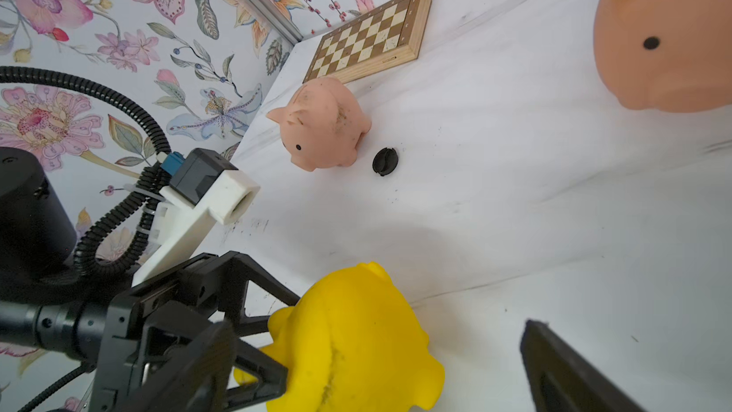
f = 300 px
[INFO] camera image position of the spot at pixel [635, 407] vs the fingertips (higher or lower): lower
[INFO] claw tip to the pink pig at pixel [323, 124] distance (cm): 29
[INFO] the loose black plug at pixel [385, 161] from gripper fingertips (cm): 29
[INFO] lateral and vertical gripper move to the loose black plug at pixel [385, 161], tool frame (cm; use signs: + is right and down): 1, 7
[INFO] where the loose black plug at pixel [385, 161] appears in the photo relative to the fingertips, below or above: above
